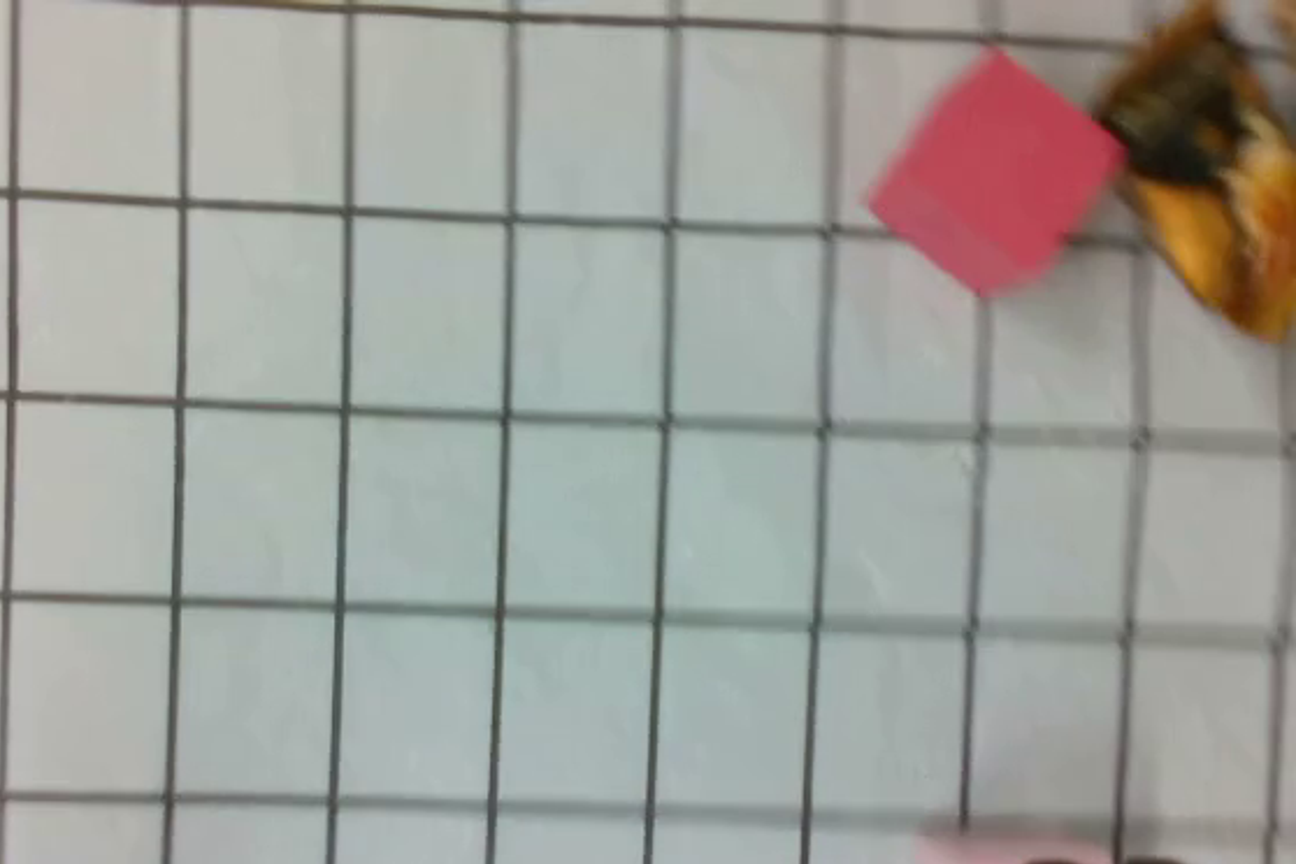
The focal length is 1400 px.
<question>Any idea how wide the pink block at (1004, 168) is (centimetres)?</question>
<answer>Side to side, the width of the pink block at (1004, 168) is about 4.2 centimetres.</answer>
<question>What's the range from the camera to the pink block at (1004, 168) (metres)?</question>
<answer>The distance between the lens and the pink block at (1004, 168) is 0.324 metres.</answer>
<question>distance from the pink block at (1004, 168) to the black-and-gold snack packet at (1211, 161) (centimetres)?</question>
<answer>In the real scene, the pink block at (1004, 168) and the black-and-gold snack packet at (1211, 161) are separated by 5.7 centimetres, point to point.</answer>
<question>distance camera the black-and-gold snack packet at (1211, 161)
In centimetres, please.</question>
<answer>In this image, the depth of the black-and-gold snack packet at (1211, 161) is roughly 34.0 centimetres.</answer>
